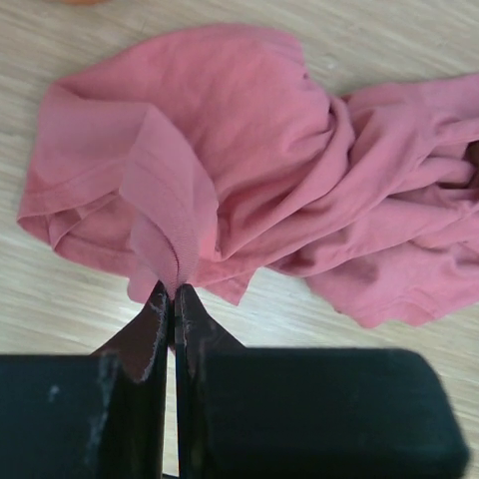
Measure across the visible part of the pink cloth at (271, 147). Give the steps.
Real size ≈ 16.1 cm
Endpoints: (258, 266), (285, 33)
Apparent size = √((285 - 258)² + (266 - 33)²) = 235 px
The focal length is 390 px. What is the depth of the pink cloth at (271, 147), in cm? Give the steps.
Depth = focal length × real size / apparent size = 390 × 16.1 / 235 = 26.7 cm
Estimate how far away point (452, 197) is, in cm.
27.1
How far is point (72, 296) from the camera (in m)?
0.32
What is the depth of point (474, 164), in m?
0.28
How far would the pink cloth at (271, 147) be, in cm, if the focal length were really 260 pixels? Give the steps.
Depth = focal length × real size / apparent size = 260 × 16.1 / 235 = 17.8 cm
